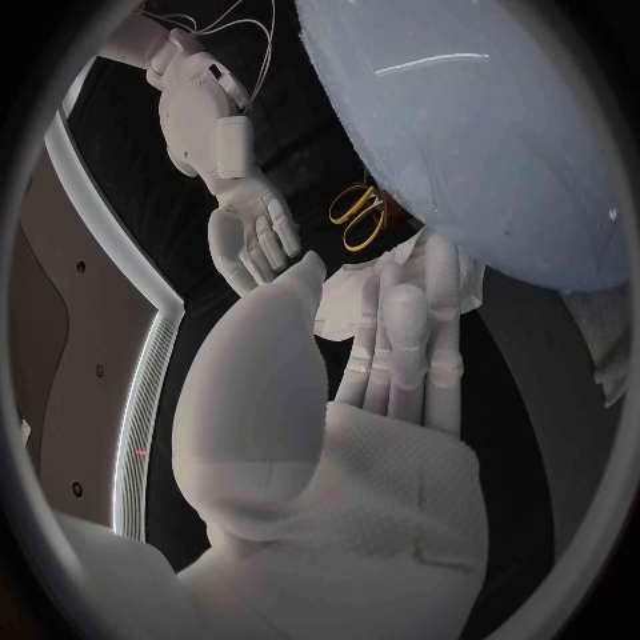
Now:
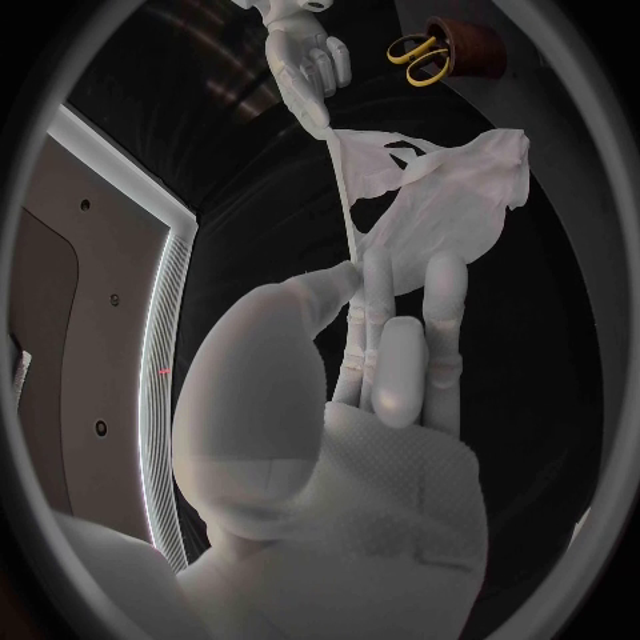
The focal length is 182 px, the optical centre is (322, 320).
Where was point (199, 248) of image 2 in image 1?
[184, 334]
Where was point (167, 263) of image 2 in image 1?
[152, 343]
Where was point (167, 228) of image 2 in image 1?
[155, 310]
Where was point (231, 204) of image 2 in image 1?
[216, 299]
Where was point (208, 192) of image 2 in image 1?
[196, 282]
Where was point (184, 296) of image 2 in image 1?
[166, 380]
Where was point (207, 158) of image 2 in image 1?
[197, 250]
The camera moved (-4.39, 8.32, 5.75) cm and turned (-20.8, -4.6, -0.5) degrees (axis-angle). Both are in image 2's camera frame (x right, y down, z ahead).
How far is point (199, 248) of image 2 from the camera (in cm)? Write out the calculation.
Match in image 1: (184, 334)
Lens distortion: too large to triangulate
Depth ≈ 116.9 cm
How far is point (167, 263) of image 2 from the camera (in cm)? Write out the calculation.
Match in image 1: (152, 343)
Lens distortion: too large to triangulate
Depth ≈ 101.7 cm
